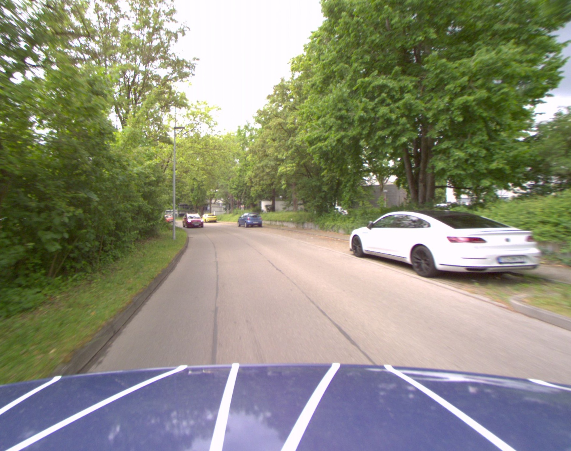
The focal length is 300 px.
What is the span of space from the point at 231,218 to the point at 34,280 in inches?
1654

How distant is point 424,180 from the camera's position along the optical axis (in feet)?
51.3

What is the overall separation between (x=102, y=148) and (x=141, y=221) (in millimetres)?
9290

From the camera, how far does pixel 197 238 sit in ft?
64.5

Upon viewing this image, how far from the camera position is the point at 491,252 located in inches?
236

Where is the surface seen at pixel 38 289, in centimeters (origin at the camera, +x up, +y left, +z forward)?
(-122, 471, 495)

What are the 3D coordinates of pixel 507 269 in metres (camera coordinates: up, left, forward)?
(-0.76, -3.76, 5.97)

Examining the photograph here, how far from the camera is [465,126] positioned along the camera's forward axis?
37.2 ft

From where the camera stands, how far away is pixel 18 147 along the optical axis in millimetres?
3992

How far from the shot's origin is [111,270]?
7.65 m

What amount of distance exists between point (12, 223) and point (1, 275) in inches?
39.4

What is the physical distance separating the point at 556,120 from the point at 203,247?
13.9 m

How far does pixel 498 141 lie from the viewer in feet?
39.8

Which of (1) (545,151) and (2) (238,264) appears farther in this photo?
(1) (545,151)

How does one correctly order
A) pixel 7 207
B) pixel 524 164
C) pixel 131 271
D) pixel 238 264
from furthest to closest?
pixel 524 164 > pixel 238 264 > pixel 131 271 > pixel 7 207

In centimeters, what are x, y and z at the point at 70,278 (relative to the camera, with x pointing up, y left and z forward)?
(-113, 456, 562)

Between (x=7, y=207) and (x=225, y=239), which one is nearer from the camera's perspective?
(x=7, y=207)

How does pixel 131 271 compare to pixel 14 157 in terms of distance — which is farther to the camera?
pixel 131 271

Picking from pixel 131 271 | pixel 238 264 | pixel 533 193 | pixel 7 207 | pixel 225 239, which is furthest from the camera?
pixel 225 239

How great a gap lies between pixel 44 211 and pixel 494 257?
8184mm

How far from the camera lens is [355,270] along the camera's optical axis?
27.4ft

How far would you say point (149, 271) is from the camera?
742 cm

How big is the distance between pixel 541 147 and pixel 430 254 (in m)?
7.44
